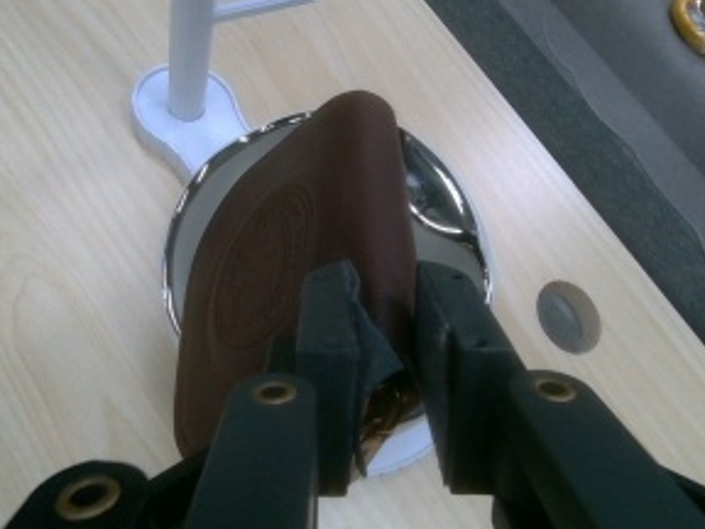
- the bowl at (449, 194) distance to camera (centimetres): 19
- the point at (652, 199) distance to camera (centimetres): 131
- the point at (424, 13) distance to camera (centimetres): 40
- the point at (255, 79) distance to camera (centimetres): 33
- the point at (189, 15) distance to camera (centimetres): 24
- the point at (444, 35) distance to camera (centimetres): 40
